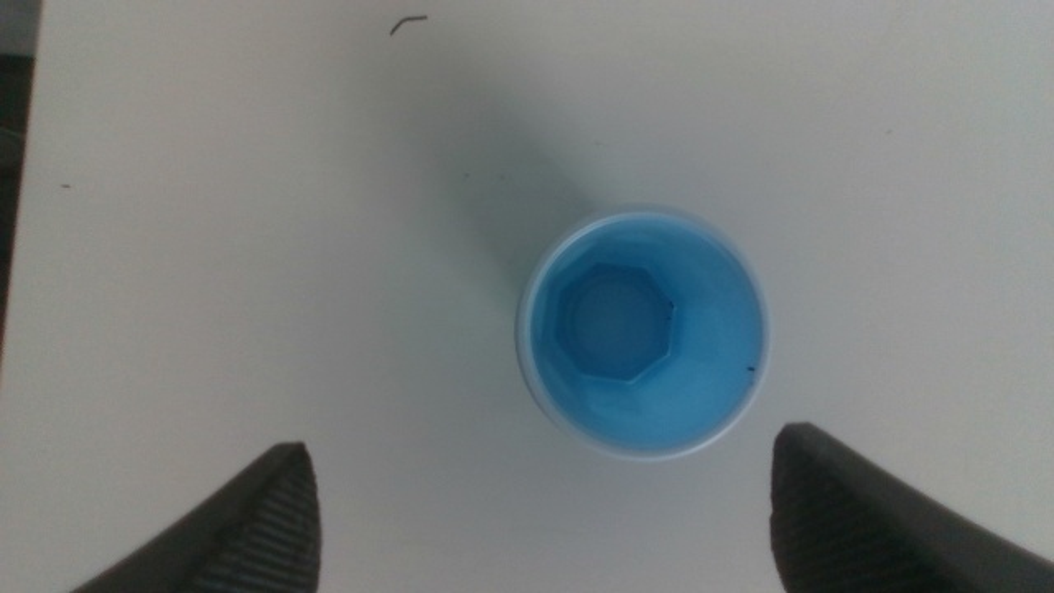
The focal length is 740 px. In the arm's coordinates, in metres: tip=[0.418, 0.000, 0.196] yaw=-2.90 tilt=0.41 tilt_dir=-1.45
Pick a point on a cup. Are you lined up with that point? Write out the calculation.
Cup: at (643, 330)
Spot straight below the gripper: (518, 398)
Error right in the image ≈ 0.047 m
Error up in the image ≈ 0.024 m
Image right, in the arm's axes = (cos(yaw), sin(yaw)) = (cos(-2.90), sin(-2.90)) = (-0.971, -0.239)
Image up, in the arm's axes = (-sin(yaw), cos(yaw)) = (0.239, -0.971)
Move = error right × image right + error up × image up = 0.047 × (-0.971, -0.239) + 0.024 × (0.239, -0.971) = (-0.040, -0.035) m
New position = tip + move = (0.418, 0.000) + (-0.040, -0.035) = (0.378, -0.035) m
Length of the move = √((-0.040)² + (-0.035)²) = 0.053 m
Lined up (within 0.02 m)? 0.053 ≥ 0.02, so no
